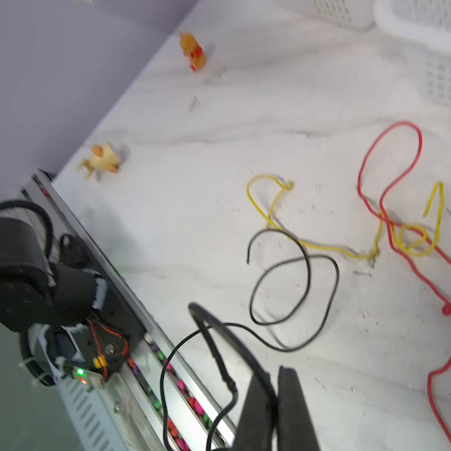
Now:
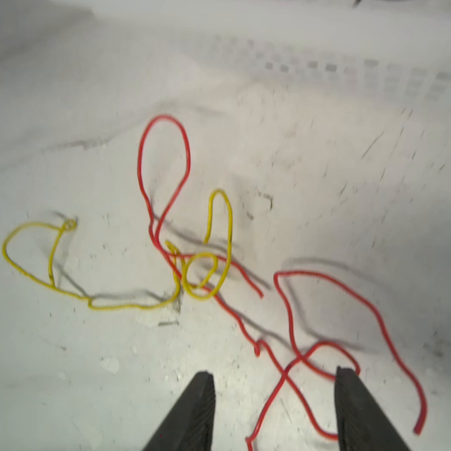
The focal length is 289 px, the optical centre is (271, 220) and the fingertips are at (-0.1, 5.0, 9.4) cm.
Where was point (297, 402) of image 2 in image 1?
out of view
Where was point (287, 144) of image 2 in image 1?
out of view
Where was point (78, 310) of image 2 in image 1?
[283, 246]
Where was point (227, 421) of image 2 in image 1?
[405, 359]
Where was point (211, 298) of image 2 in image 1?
[406, 264]
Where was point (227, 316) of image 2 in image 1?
[418, 280]
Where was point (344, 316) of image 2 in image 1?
out of view
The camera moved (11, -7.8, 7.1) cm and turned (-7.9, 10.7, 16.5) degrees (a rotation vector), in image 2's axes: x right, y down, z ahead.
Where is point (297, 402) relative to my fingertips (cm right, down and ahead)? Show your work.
Match in image 1: out of view, so can't triangulate
Estimated depth ≈ 17.6 cm
Right of the camera ≈ 1.5 cm
Down from the camera ≈ 10.4 cm
Offset = (right, down, depth) − fingertips = (1.5, 10.4, 17.6) − (-0.1, 5.0, 9.4) = (1.6, 5.4, 8.2) cm
Is that point where the fingertips would close? no
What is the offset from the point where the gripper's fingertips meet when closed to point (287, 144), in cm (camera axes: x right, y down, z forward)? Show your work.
Match in image 1: out of view, so can't triangulate
Estimated depth ≈ 20.3 cm
Right of the camera ≈ 1.1 cm
Down from the camera ≈ -5.0 cm
Offset = (right, down, depth) − fingertips = (1.1, -5.0, 20.3) − (-0.1, 5.0, 9.4) = (1.2, -10.0, 10.9) cm
Is that point where the fingertips would close? no
